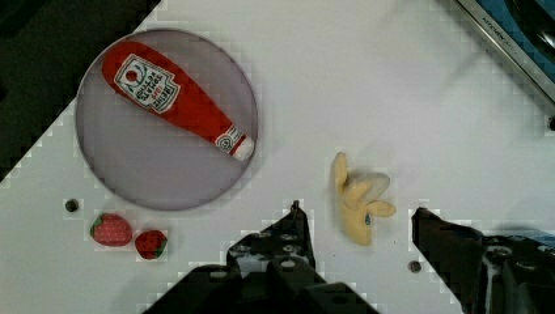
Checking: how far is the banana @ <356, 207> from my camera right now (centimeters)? Its depth is about 55.2 cm.
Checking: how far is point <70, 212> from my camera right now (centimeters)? Its depth is about 55.9 cm.
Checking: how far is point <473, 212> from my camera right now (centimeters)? Its depth is about 55.6 cm.
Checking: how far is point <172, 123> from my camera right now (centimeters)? Its depth is about 52.7 cm.
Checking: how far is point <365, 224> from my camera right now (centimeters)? Its depth is about 55.3 cm.
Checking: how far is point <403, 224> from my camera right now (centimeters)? Its depth is about 55.6 cm.
